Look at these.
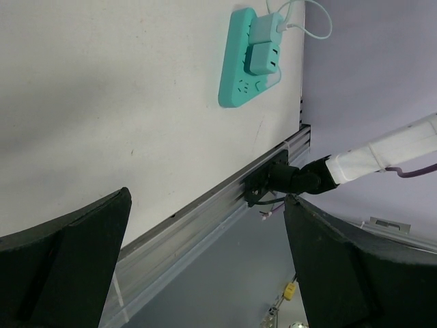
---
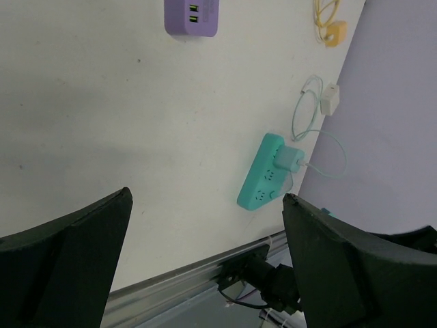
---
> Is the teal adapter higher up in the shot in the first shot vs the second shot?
yes
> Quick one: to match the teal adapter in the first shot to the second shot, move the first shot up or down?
down
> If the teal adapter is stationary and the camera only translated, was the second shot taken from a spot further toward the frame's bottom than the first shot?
no
